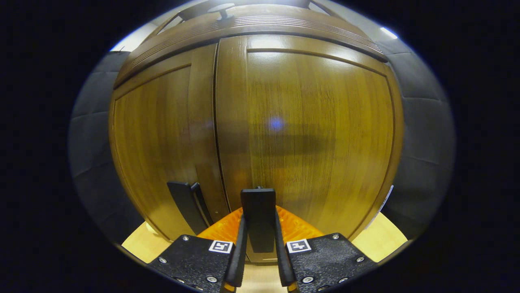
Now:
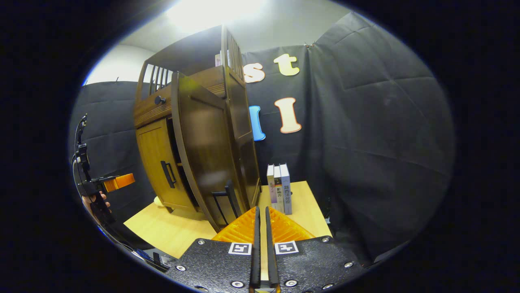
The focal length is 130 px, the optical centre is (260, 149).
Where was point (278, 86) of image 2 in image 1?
hidden
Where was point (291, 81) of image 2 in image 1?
hidden
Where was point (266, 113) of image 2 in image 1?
hidden
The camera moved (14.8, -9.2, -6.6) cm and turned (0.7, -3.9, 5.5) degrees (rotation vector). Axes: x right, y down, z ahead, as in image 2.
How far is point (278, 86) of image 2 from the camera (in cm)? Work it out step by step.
In image 1: hidden, so can't triangulate
Depth ≈ 100.3 cm
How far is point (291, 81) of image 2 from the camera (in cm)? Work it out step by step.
In image 1: hidden, so can't triangulate
Depth ≈ 98.5 cm
